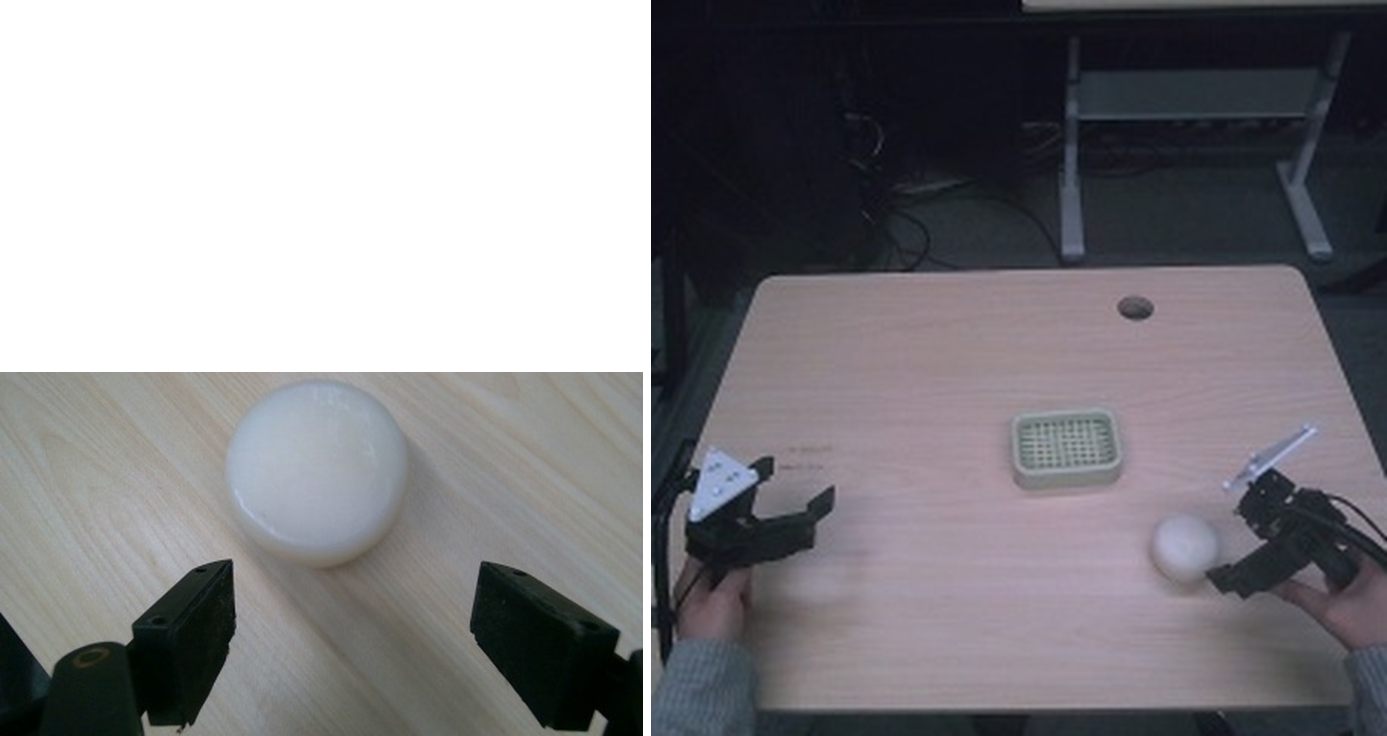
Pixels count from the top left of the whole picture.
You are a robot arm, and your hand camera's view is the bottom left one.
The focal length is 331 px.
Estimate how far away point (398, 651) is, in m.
0.14
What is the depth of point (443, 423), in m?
0.14
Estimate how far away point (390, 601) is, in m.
0.14
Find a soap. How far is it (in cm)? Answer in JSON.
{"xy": [318, 471], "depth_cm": 10.7}
